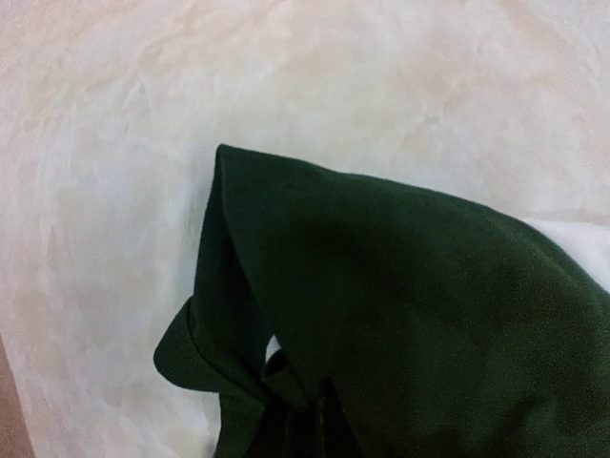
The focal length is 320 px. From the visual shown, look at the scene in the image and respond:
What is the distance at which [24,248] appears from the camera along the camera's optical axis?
13.2 centimetres

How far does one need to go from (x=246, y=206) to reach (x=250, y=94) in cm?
5.1

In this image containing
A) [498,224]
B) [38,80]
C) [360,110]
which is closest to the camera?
[498,224]

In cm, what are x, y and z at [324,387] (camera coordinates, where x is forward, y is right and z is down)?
(8.4, 0.6, 4.6)

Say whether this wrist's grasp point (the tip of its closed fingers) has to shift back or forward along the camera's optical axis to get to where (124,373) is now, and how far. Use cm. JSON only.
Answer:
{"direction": "forward", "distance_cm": 2.5}

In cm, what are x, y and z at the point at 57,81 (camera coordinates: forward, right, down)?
(14.2, -14.5, -8.4)

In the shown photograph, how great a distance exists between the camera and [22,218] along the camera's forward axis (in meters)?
0.134

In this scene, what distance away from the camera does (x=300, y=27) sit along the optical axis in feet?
0.409

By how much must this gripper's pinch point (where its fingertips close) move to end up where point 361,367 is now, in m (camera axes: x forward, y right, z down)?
(0.001, 0.018, -0.008)

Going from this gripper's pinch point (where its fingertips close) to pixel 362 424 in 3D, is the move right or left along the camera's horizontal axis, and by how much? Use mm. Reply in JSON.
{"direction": "right", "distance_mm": 19}

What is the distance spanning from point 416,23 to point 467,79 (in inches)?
1.35

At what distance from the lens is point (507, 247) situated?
0.298 ft

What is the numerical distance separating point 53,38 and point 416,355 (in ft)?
0.875

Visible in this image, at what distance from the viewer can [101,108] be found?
13.3 cm

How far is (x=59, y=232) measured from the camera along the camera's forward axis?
5.08 inches

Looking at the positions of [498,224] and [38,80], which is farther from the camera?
[38,80]

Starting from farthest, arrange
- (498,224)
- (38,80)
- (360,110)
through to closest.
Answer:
1. (38,80)
2. (360,110)
3. (498,224)

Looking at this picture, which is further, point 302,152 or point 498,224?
point 302,152

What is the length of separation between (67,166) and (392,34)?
16.6 centimetres

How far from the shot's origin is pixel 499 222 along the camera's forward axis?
0.095 m

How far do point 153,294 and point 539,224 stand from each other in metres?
0.156

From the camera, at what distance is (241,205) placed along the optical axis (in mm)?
104

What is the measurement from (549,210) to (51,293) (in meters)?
0.228

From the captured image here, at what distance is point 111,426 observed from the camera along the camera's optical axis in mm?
115

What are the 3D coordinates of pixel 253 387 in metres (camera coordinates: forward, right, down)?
(0.096, -0.016, 0.053)

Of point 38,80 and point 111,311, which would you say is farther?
point 38,80

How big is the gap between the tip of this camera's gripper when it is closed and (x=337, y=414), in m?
0.025
